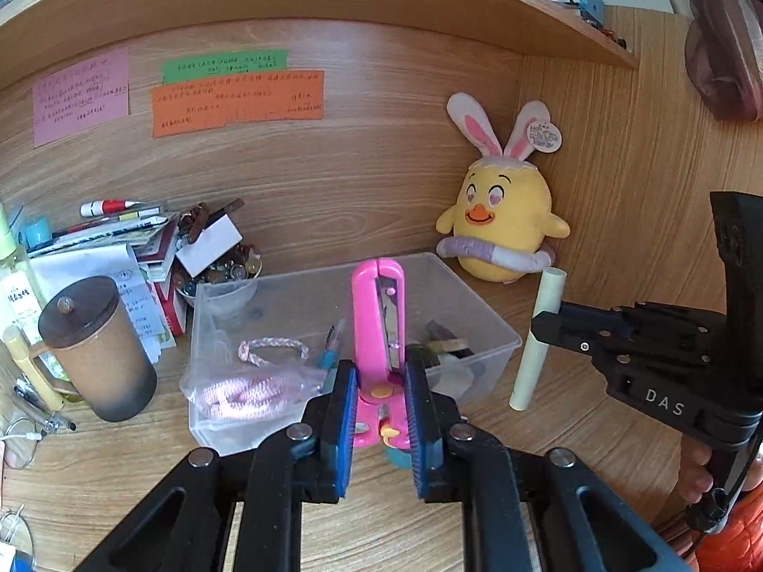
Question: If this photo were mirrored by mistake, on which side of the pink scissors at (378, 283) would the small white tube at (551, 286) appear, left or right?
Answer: left

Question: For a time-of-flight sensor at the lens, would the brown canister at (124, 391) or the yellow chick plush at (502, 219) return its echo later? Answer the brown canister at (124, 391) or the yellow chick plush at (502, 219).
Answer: the yellow chick plush

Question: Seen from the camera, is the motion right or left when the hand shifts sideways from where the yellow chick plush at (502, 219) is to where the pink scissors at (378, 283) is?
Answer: left

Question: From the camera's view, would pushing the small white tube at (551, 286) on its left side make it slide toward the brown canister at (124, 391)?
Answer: no

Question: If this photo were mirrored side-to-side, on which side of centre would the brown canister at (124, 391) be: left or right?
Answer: right

